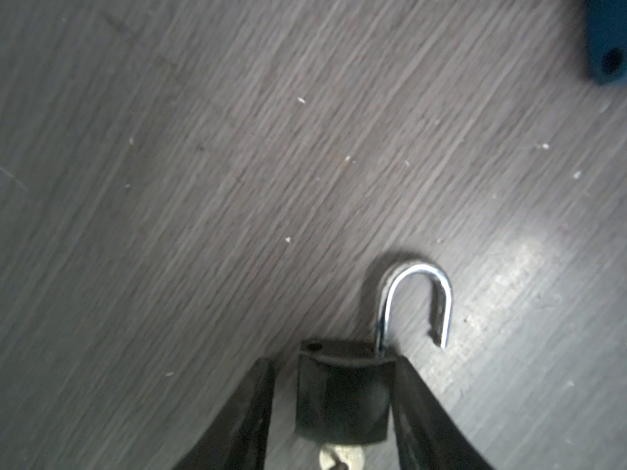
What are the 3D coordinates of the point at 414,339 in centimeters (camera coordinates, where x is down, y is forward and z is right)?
(3.5, 9.5, 3.7)

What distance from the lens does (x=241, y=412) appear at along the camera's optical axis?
7.1cm

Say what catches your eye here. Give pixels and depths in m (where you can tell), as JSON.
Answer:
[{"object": "key", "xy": [341, 459]}, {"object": "black lock", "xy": [341, 402], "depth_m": 0.086}]

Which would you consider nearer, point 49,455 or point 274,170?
point 274,170

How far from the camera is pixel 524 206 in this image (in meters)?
0.085

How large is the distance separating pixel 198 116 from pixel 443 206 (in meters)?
0.089

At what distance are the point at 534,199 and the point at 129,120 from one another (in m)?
0.141

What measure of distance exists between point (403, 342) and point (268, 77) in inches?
3.89

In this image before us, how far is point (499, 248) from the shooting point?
0.088m

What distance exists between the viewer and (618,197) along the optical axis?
0.082m

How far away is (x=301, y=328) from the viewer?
98mm

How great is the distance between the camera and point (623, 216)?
0.272 feet

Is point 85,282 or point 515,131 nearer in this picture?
point 515,131

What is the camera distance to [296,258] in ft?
0.311

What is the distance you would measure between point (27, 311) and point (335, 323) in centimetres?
11.5

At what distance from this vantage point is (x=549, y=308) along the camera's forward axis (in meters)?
0.089

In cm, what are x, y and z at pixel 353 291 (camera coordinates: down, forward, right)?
(1.9, 9.5, 1.5)
